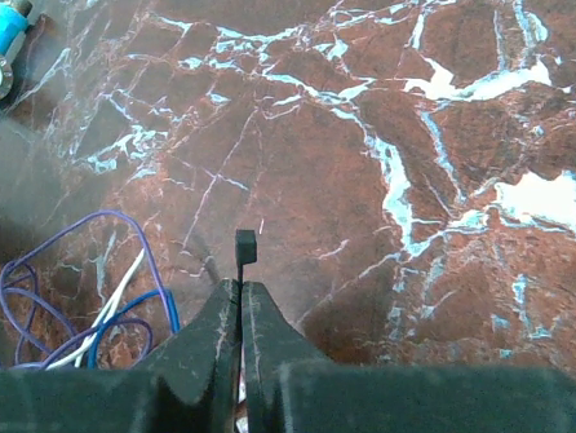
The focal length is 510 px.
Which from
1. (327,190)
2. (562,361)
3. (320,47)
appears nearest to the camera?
(562,361)

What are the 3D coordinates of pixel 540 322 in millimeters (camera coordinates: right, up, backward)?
(59, -25, -124)

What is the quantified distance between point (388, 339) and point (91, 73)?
0.25 metres

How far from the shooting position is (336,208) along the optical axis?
16.8cm

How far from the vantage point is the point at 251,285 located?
0.14 meters

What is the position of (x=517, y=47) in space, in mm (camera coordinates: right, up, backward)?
(67, 50, -155)

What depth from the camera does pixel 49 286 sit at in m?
0.24

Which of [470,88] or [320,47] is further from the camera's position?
[320,47]

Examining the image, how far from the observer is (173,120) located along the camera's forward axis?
0.24 metres

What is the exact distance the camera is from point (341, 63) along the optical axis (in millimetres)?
192

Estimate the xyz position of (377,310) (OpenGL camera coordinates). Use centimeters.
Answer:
(2.5, -2.7, -14.7)

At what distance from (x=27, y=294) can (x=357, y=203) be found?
18.4 cm

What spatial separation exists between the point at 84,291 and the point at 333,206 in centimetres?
12.9

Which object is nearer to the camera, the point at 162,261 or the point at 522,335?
the point at 522,335

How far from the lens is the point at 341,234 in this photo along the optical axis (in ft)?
0.54

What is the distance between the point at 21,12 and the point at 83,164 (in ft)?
0.68

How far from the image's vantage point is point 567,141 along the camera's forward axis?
0.450 ft

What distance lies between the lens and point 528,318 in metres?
0.13

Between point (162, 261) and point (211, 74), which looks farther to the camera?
point (211, 74)

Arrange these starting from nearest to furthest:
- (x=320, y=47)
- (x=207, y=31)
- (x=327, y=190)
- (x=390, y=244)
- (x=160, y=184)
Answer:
(x=390, y=244)
(x=327, y=190)
(x=320, y=47)
(x=160, y=184)
(x=207, y=31)

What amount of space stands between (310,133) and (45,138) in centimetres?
20.1

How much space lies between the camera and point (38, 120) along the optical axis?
325 millimetres

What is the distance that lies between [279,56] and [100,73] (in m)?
0.14
